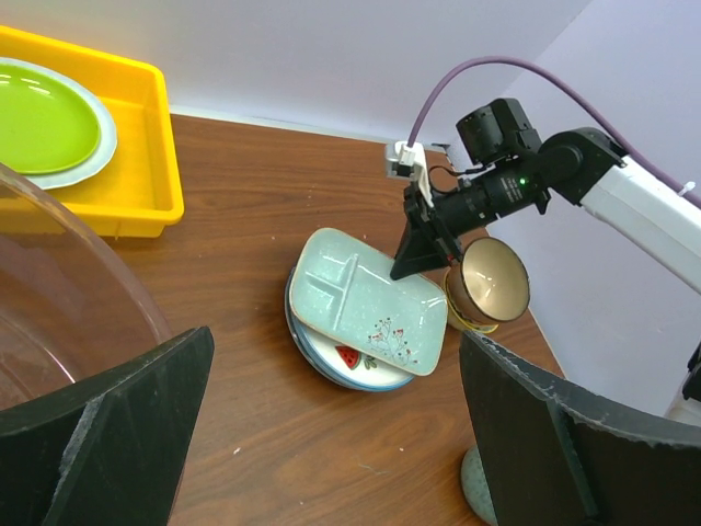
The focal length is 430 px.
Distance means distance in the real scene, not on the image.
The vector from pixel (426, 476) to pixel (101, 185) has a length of 21 in.
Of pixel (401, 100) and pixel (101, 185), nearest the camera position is pixel (101, 185).
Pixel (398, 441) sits 22 in from the camera.
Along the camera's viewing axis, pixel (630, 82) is 30 in out.
